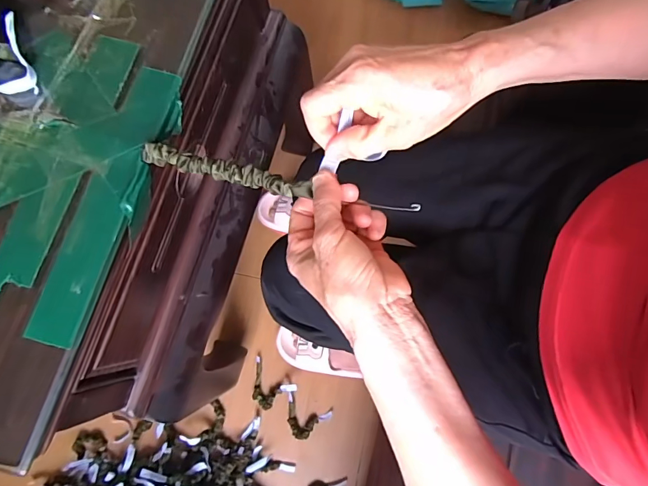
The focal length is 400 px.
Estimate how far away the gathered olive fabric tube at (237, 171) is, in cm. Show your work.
Edges: (142, 150), (312, 192)
Actual span ≈ 14.3 cm
Span in pixels = √((312 − 142)² + (192 − 150)²) = 175 px
Distance = focal length × actual span / span in pixels = 400 × 14.3 / 175 = 32.7 cm
